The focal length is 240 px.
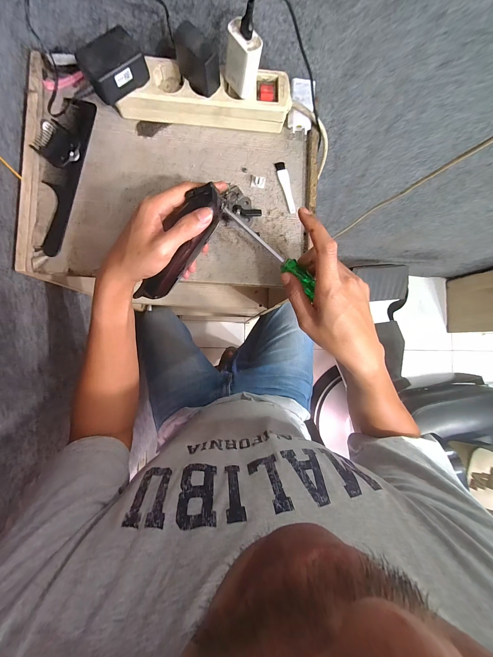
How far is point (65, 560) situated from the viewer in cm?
20.8

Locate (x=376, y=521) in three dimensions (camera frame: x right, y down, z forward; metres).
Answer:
(0.120, 0.179, 0.223)

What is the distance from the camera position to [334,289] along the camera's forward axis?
0.843 feet

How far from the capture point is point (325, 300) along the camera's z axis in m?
0.261

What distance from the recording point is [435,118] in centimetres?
40.6

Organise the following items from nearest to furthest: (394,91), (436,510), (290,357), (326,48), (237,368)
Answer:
(436,510) → (326,48) → (394,91) → (290,357) → (237,368)

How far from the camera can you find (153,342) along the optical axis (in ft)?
2.272

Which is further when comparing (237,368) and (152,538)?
(237,368)

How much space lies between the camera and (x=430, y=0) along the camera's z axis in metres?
0.266

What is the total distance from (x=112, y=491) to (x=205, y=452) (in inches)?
4.49

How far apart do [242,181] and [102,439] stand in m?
0.426

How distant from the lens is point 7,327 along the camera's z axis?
1.014ft

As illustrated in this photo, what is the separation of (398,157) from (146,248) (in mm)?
546

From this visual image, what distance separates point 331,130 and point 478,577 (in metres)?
0.604

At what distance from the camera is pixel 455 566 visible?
0.196 meters

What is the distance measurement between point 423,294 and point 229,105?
1.533 meters

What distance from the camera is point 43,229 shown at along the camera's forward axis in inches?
12.73

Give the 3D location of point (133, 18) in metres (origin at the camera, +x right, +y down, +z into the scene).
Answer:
(-0.134, -0.369, 0.286)

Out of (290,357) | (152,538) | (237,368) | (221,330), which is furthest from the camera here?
(221,330)

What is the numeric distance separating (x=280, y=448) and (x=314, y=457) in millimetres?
43

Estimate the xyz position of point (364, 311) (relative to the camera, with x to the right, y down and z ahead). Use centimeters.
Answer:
(13.5, -2.0, 27.7)

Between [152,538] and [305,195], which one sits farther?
[305,195]

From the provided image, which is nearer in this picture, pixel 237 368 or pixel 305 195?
pixel 305 195
